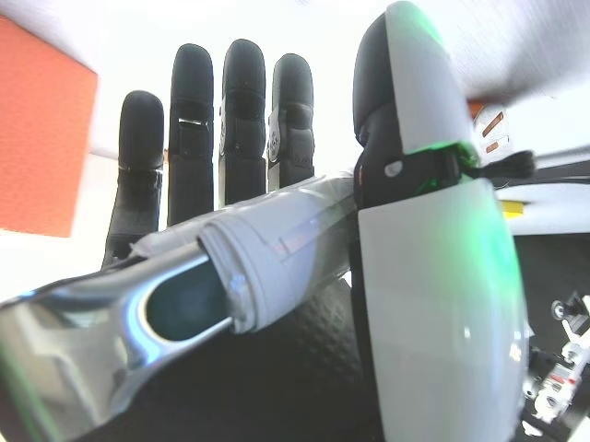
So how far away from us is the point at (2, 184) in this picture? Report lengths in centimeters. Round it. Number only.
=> 15
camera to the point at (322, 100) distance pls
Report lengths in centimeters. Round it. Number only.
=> 21
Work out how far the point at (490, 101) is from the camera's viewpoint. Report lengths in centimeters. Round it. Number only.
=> 18
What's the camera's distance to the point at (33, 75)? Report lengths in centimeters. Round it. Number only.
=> 16
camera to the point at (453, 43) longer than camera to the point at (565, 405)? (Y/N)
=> N
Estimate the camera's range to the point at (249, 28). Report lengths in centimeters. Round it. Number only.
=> 15
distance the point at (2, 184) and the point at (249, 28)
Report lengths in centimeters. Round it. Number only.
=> 15
